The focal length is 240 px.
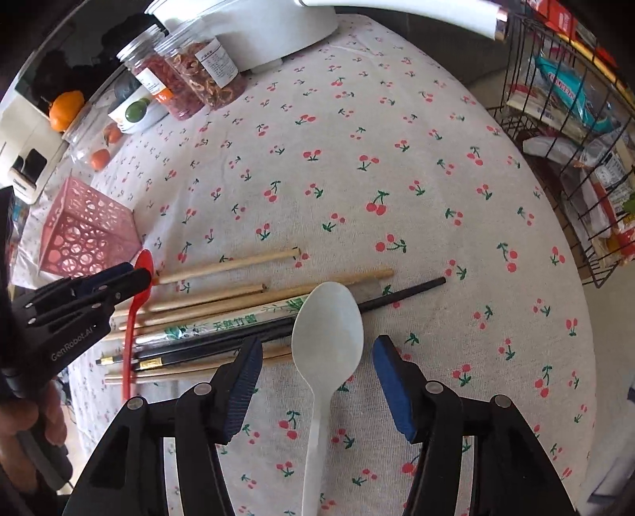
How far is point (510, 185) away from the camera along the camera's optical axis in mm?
118

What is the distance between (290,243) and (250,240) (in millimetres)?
30

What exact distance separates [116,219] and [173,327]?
5.37 inches

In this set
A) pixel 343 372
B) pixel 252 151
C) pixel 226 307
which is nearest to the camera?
pixel 343 372

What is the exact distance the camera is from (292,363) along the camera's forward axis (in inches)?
5.15

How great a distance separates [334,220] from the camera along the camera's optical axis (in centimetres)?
14.6

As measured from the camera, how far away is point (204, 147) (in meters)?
0.20

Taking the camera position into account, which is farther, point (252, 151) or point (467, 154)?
point (252, 151)

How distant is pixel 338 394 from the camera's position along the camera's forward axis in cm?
12.0

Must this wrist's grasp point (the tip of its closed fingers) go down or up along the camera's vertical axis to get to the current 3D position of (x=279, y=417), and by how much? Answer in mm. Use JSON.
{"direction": "down", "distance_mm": 43}

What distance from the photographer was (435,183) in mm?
134

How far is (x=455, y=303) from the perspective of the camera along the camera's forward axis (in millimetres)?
116

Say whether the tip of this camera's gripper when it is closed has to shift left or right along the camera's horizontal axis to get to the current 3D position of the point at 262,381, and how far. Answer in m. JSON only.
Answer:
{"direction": "left", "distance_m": 0.035}

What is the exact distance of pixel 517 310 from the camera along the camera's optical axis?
0.335ft

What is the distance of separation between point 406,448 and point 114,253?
276 mm

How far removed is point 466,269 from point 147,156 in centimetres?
36.7

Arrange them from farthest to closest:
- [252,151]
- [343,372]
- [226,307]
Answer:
[252,151], [226,307], [343,372]

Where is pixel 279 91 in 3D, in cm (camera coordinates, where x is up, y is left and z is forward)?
(19.4, 4.1, 19.6)

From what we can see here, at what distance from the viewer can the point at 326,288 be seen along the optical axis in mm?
121

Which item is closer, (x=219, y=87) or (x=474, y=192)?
(x=474, y=192)

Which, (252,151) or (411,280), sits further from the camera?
(252,151)

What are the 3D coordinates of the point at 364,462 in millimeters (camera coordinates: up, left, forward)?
(-100, -25, 105)

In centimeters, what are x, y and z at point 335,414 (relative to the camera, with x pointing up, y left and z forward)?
(-7.2, -0.9, 11.7)

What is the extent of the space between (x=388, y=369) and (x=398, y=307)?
4.0cm

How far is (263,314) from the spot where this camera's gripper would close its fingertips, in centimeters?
3.8

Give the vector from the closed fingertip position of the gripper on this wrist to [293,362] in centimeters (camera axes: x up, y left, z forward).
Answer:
(-0.5, 1.4, -1.1)

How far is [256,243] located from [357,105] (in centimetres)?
14.3
